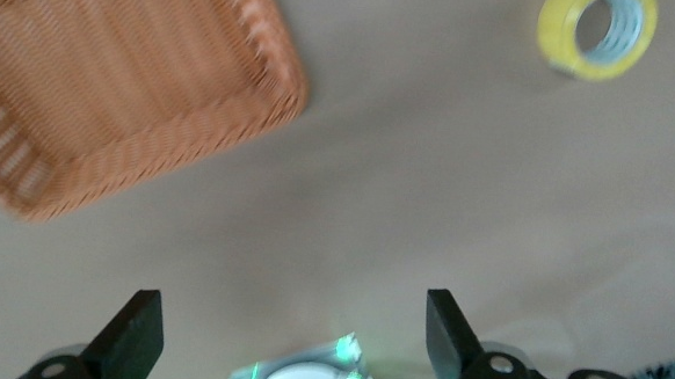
In this image, the brown basket located at column 120, row 44 sits on the gripper's left.
Along the tool axis, the brown basket located at column 120, row 44 sits beyond the tool tip by 31cm.
The end-effector-frame vertical offset from the gripper line to the brown basket located at column 120, row 44 comes out to 12cm up.
